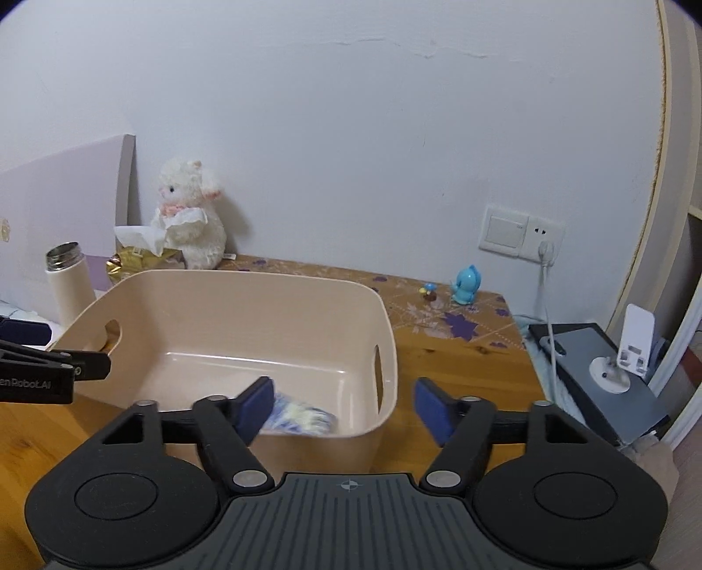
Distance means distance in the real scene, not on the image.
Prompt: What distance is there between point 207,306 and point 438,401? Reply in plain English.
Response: The estimated distance from point 438,401 to point 207,306 is 31.9 centimeters.

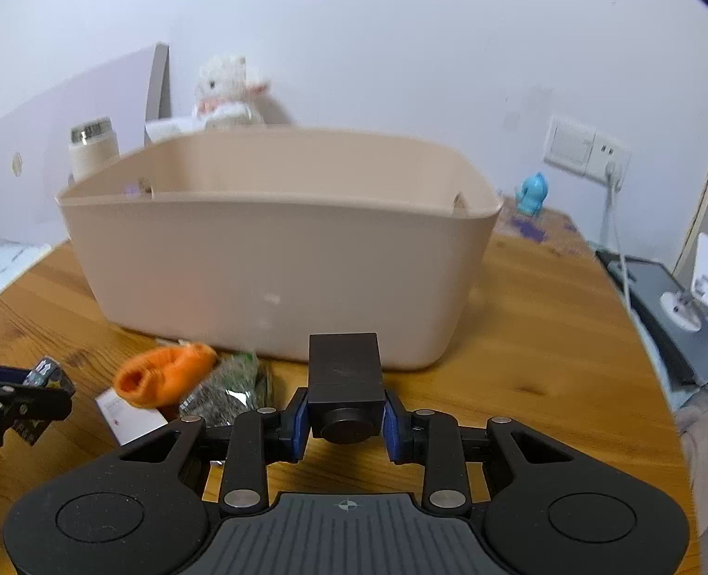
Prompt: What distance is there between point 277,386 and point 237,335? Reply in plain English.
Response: The estimated distance from point 237,335 to point 277,386 is 4.0 centimeters.

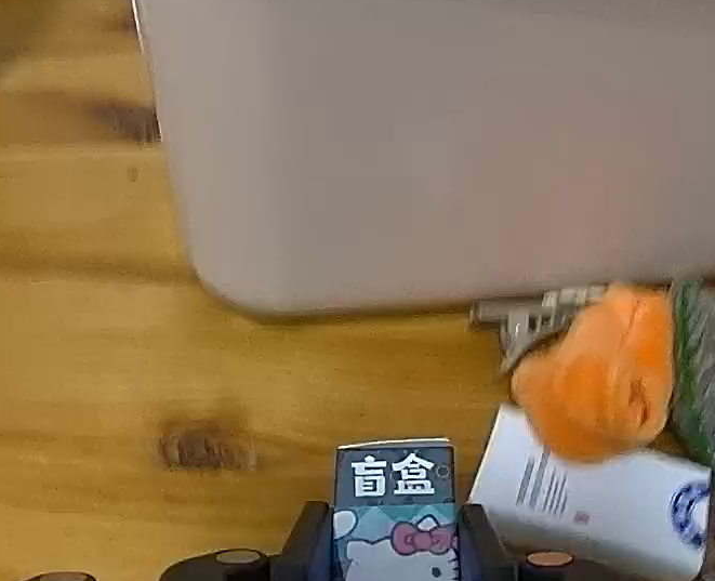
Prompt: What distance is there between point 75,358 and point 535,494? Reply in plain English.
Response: The estimated distance from point 535,494 to point 75,358 is 13.6 centimeters.

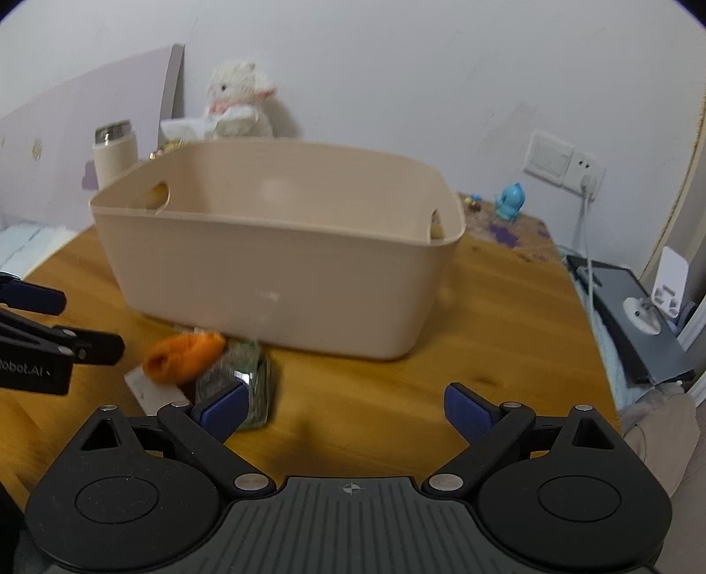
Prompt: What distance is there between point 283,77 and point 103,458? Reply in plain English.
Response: The estimated distance from point 103,458 to point 283,77 is 70.3 centimeters.

